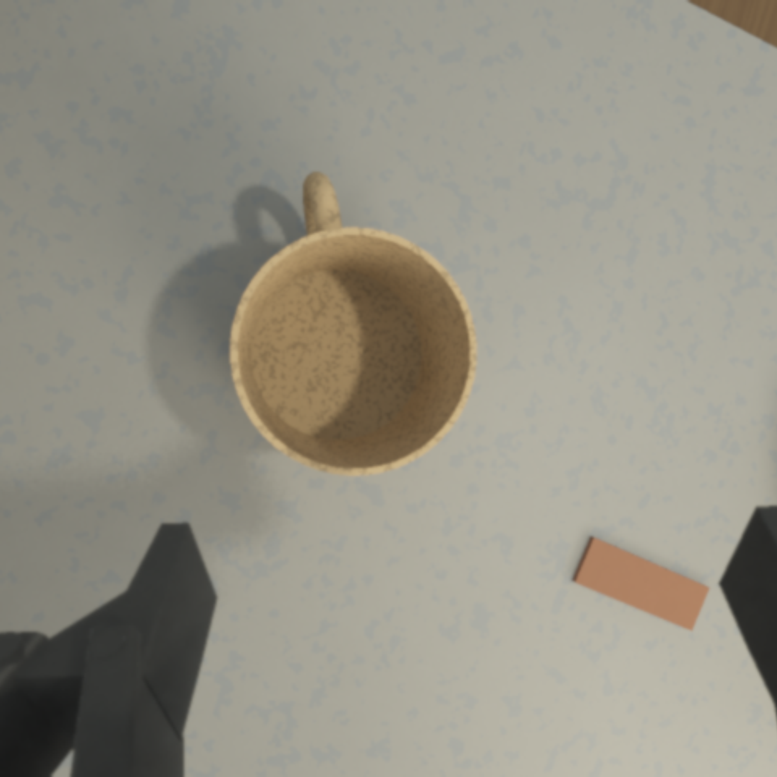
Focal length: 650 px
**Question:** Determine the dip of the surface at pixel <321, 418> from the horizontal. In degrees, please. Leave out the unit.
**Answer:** 0

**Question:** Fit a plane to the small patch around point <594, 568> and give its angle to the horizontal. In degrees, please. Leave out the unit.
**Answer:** 0

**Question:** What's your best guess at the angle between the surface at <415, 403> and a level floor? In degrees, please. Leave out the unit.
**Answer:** 86

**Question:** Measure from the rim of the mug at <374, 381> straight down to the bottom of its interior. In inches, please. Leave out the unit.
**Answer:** 3

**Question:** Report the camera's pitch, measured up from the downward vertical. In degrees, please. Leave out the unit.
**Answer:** 10

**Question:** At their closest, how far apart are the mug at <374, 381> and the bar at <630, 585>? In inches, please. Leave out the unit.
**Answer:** 5

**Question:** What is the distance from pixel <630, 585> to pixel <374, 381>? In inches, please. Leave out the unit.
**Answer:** 7

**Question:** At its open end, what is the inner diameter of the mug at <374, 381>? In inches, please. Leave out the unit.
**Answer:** 3

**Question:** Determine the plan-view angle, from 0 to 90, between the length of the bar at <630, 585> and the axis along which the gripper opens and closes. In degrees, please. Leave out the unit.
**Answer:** 26

